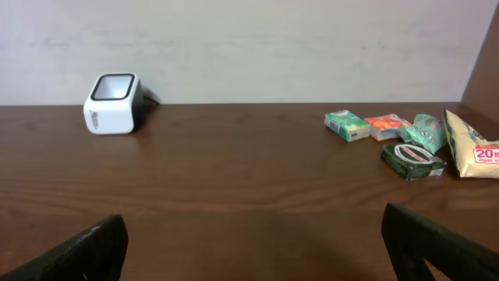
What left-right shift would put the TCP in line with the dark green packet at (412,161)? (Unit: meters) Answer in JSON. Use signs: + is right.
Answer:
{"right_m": 0.247}
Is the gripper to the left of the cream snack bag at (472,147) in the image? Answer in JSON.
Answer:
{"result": true}
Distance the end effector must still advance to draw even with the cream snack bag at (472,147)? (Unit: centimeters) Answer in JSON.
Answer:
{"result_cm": 26.3}
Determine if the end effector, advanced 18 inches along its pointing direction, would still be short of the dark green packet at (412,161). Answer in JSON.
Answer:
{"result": false}
